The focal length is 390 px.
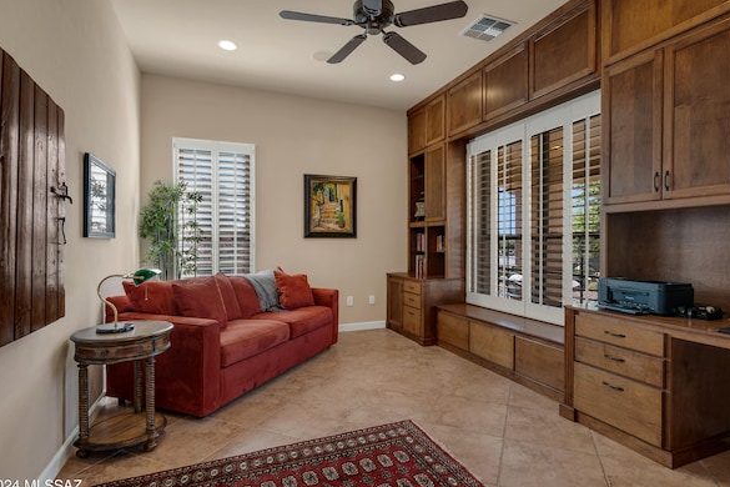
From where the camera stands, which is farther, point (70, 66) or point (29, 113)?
point (70, 66)

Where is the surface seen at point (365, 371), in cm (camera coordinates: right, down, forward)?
(0, 121, 374)

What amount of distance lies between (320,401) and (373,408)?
0.44 metres

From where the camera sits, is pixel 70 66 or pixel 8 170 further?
pixel 70 66

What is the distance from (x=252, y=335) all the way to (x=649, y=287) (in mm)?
2789

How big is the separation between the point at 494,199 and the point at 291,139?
2630 mm

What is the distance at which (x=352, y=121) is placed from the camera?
5.38 meters

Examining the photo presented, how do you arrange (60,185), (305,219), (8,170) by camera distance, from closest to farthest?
(8,170) < (60,185) < (305,219)

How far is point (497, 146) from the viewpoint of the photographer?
4247mm

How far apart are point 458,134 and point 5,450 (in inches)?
171

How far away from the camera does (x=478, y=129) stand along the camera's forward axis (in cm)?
416

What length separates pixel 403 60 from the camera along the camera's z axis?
400 cm

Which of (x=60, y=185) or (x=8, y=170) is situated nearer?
(x=8, y=170)

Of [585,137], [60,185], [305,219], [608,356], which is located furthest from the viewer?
[305,219]

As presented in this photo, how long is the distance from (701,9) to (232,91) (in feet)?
14.4

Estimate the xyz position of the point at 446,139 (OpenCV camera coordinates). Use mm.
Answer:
(982, -1256, 4727)

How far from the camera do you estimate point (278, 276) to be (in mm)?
4415

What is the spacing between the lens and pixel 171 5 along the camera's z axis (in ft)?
10.3

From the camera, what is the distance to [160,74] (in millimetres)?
4484

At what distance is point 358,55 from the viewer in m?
3.89

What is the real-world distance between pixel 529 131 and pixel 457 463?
3.02 metres

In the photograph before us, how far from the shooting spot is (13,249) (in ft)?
5.14

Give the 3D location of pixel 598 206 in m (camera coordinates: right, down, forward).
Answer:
(1.85, -0.29, 3.07)
